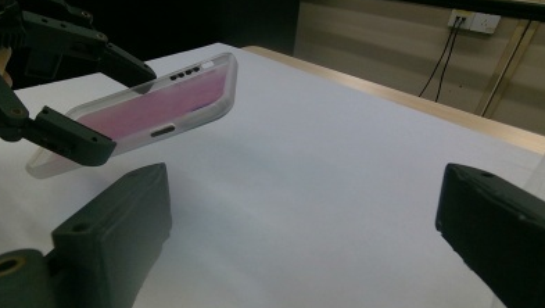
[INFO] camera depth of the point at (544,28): 109.6 cm
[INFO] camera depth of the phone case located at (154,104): 20.9 cm
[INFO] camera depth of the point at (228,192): 27.1 cm
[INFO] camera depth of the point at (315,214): 25.2 cm
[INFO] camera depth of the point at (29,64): 21.2 cm
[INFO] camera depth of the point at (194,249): 22.0 cm
